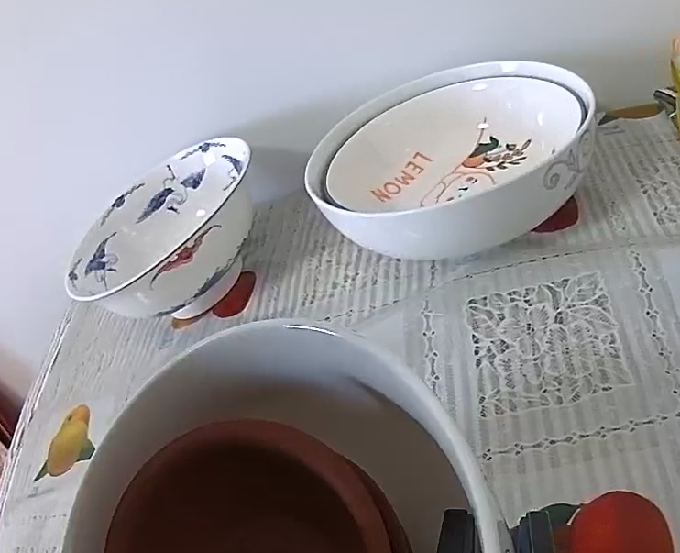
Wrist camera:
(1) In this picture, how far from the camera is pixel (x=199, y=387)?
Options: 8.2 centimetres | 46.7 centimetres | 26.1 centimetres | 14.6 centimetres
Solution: 14.6 centimetres
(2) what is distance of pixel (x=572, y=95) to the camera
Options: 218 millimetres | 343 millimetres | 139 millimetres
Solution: 343 millimetres
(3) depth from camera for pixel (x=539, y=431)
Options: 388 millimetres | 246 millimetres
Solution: 246 millimetres
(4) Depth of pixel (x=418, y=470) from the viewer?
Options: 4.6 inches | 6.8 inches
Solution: 4.6 inches
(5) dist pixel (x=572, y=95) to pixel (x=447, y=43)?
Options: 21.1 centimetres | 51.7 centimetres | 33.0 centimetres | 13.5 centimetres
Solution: 13.5 centimetres
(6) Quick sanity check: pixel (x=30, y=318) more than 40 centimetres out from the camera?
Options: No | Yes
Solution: Yes
